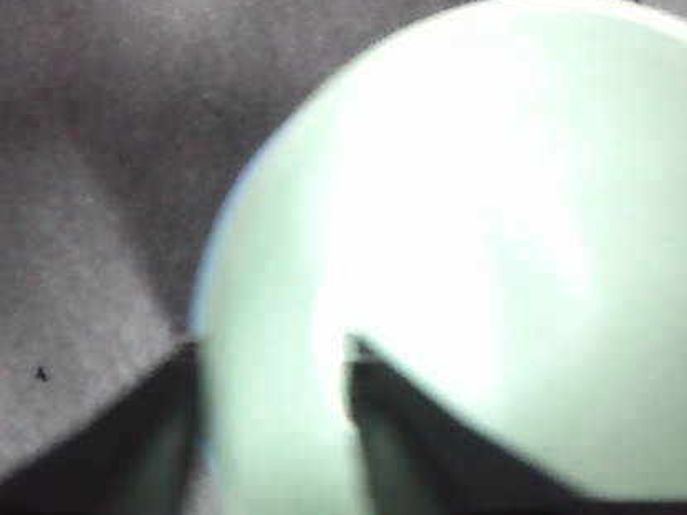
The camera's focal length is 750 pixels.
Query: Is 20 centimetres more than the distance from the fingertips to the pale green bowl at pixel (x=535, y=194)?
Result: Yes
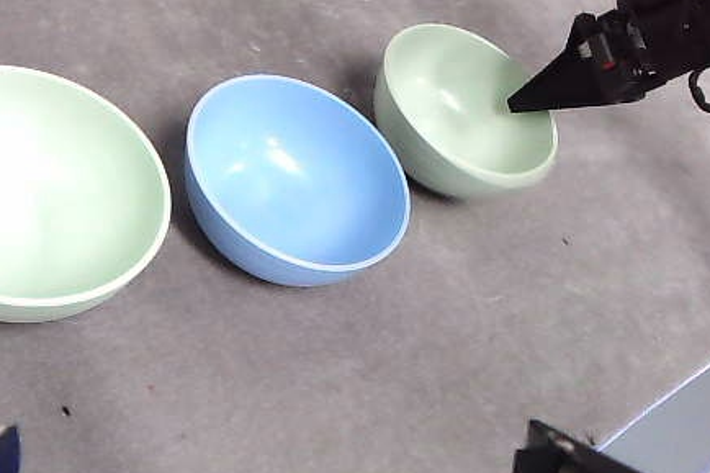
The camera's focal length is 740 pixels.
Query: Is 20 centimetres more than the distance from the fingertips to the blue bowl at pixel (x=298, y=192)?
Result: No
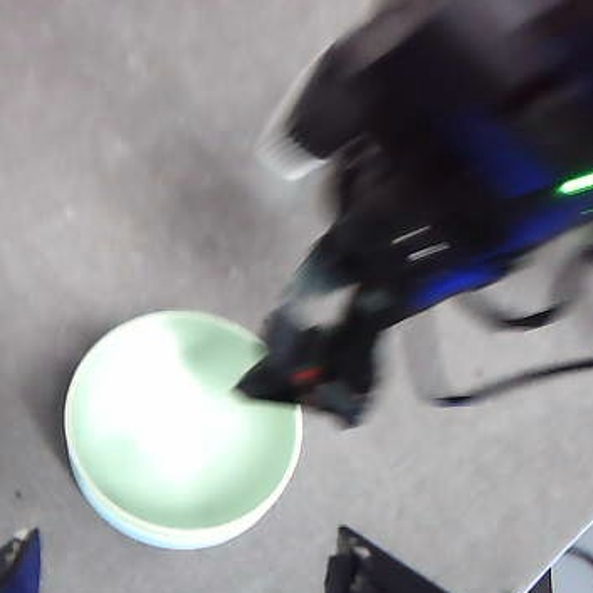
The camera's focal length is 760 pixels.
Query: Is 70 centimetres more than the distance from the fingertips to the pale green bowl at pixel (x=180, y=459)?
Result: Yes
